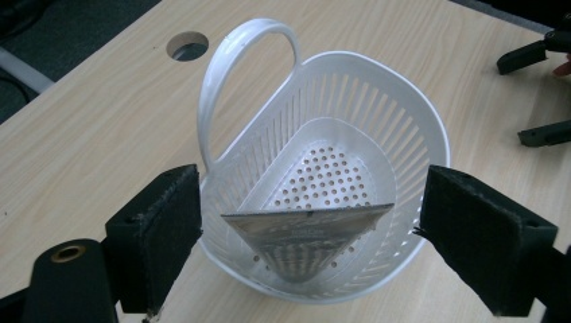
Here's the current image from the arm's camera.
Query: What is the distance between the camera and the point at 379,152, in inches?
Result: 9.7in
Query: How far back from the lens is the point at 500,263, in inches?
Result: 2.7in
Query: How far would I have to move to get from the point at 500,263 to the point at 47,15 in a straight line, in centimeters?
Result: 187.1cm
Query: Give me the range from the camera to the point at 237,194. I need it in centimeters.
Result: 20.6cm
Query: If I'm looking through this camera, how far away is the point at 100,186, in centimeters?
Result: 26.5cm
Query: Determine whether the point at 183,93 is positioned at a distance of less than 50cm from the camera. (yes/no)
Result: Yes
